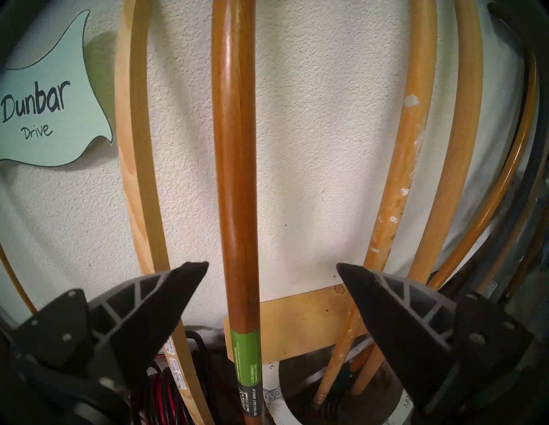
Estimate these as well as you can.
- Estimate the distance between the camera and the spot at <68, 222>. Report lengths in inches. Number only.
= 9.9
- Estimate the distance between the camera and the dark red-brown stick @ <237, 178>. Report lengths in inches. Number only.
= 5.8
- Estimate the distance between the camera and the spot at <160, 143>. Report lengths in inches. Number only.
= 9.0
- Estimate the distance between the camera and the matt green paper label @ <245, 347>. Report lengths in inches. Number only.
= 7.6
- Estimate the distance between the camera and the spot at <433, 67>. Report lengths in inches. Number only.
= 5.5
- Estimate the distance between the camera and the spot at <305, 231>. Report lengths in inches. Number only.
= 15.1
